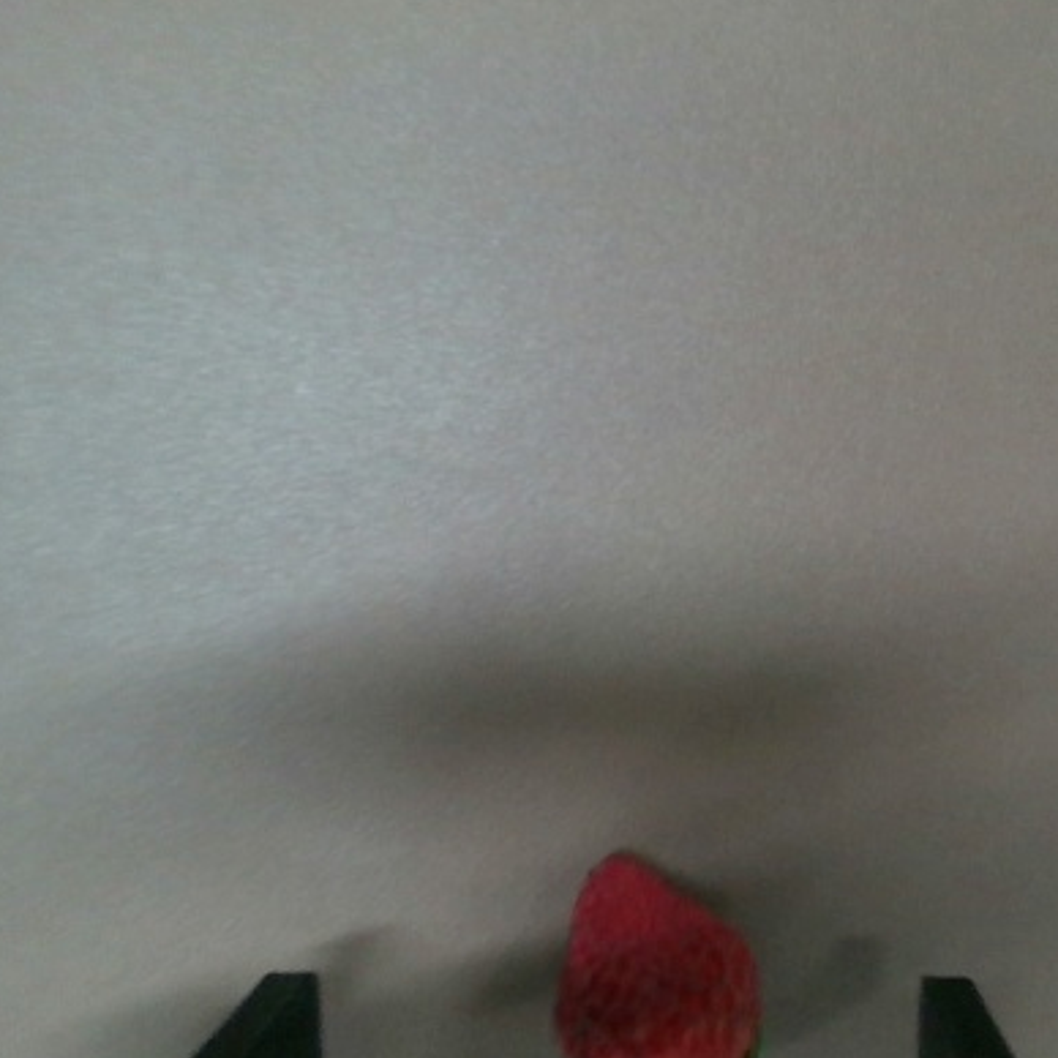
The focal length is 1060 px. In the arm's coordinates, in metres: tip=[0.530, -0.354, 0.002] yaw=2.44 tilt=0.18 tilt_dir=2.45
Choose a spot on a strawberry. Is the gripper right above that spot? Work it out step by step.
Strawberry: at (658, 993)
Spot straight below the gripper: (621, 1003)
Gap right in the picture: about 0.004 m
Gap up in the picture: about 0.008 m
Picture right, in the arm's axes = (cos(yaw), sin(yaw)) = (cos(2.44), sin(2.44)) = (-0.764, 0.645)
Picture up, in the arm's axes = (-sin(yaw), cos(yaw)) = (-0.645, -0.764)
Move = gap right * picture right + gap up * picture up = 0.004 * (-0.764, 0.645) + 0.008 * (-0.645, -0.764) = (-0.008, -0.004) m
Target = tip + move = (0.530, -0.354) + (-0.008, -0.004) = (0.522, -0.358) m
Length of the move = sqrt((-0.008)^2 + (-0.004)^2) = 0.009 m
Lined up (within 0.02 m)? 0.009 < 0.02, so yes
